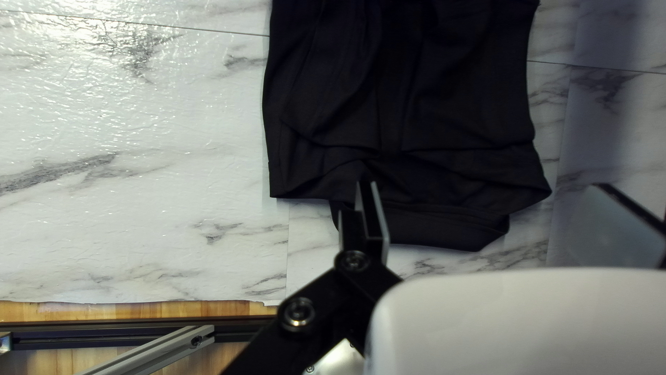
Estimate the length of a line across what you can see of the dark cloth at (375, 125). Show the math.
Real size ≈ 27.7 cm
Edge pixels: (264, 125), (532, 125)
Size in the image = 532 − 264 = 268 px
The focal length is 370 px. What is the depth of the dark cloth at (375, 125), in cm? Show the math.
Depth = focal length × real size ÷ size in the image = 370 × 27.7 ÷ 268 = 38.2 cm
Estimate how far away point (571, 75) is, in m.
0.409
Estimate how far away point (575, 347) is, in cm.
6.4
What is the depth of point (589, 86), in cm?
41.4
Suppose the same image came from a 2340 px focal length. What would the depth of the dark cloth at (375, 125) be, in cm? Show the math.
Depth = focal length × real size ÷ size in the image = 2340 × 27.7 ÷ 268 = 241.9 cm
